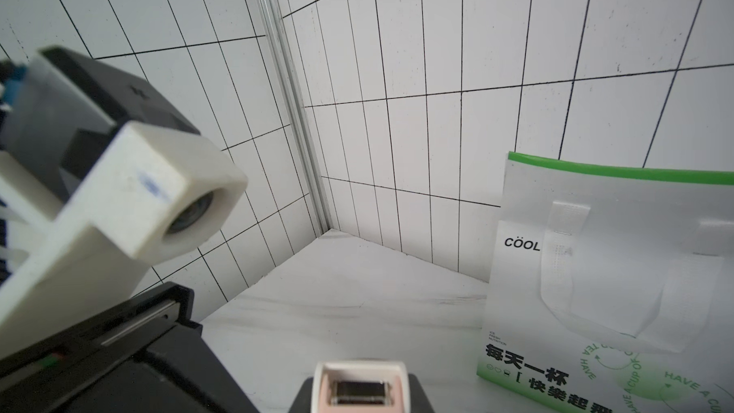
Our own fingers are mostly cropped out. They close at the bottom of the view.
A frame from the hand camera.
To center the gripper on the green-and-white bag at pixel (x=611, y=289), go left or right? right
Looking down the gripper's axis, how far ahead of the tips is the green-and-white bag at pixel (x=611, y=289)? 13.4 centimetres
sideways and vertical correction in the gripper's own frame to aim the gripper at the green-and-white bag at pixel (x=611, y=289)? right by 22.2 centimetres, then down by 5.7 centimetres
